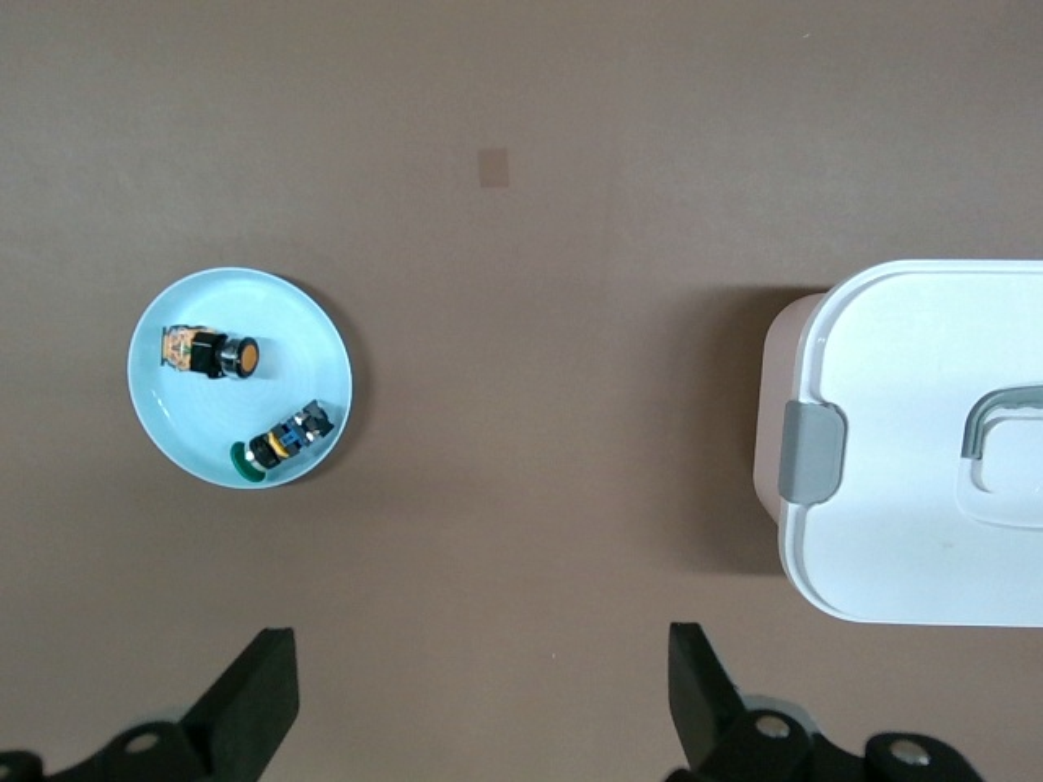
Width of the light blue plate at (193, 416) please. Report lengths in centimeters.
Around 19 centimetres, I'd say.
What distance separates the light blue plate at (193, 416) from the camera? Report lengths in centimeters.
54 centimetres, roughly.
